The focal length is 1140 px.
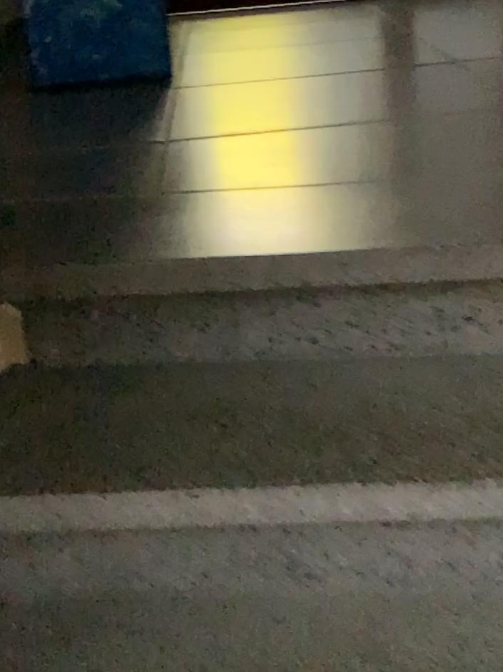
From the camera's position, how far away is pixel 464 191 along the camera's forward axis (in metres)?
1.66

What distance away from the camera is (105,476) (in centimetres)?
134

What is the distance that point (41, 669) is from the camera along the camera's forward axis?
1263 millimetres

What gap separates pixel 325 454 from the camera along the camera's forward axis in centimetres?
132

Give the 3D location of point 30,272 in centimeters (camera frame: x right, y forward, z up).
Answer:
(-30, 157, 9)

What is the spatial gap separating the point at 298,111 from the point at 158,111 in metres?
0.34

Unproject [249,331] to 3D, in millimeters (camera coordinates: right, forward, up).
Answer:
(-2, 1580, 7)

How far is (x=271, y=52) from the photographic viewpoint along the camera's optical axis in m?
3.33

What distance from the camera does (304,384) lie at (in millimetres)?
1473

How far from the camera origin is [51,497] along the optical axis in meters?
1.30

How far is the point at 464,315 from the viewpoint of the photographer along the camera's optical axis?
1.50 metres

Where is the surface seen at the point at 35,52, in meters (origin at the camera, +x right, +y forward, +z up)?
(-0.55, 2.90, 0.72)

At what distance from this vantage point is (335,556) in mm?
1319
